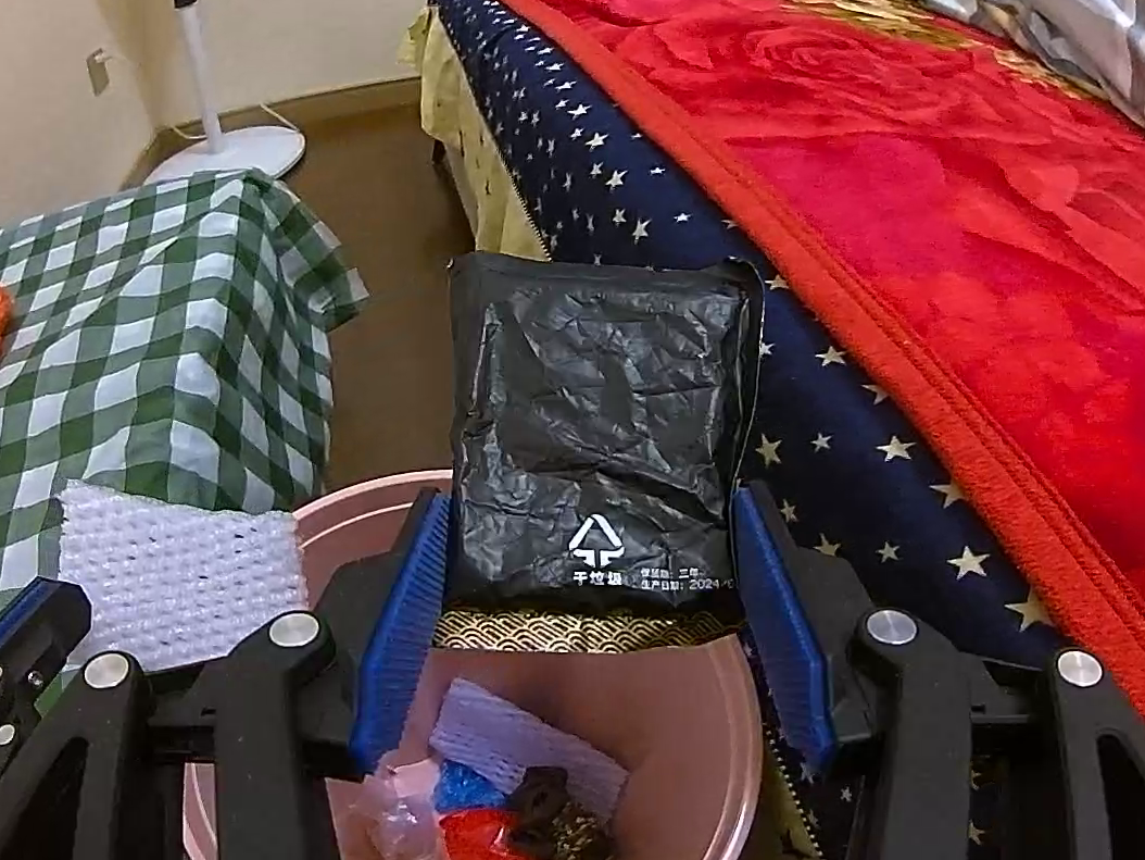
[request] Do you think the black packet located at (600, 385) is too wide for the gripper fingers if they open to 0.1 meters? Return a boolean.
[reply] false
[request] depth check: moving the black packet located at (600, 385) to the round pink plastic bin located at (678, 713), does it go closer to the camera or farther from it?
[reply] farther
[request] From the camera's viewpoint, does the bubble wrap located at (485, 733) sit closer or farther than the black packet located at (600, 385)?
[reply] farther
